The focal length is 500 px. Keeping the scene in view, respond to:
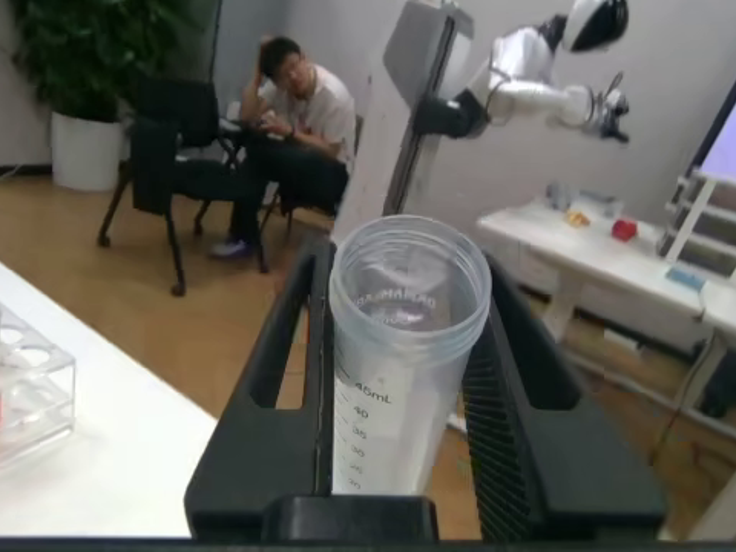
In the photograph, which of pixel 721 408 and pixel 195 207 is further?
pixel 195 207

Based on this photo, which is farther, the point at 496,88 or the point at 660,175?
the point at 660,175

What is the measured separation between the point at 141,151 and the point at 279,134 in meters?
0.685

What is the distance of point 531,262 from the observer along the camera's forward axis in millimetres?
3165

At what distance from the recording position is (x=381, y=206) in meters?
2.001

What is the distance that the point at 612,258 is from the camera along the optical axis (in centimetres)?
142.8

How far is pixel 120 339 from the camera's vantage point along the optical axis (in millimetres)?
1676

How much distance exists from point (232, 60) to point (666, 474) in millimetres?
3152

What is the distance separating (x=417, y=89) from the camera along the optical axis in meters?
1.812

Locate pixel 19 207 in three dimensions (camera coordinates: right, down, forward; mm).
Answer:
(-1733, -339, 2408)

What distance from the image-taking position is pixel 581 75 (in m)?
2.631

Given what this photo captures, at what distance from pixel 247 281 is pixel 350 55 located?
5.943 ft

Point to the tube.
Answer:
(396,368)

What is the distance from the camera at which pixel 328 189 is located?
240.4cm

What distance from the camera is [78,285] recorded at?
6.280 feet

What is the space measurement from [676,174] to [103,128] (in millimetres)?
3038

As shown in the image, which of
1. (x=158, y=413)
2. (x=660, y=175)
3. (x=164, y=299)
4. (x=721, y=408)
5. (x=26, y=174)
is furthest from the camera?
(x=26, y=174)

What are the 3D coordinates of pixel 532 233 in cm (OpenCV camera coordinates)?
(47.9, -12.3, 146.3)
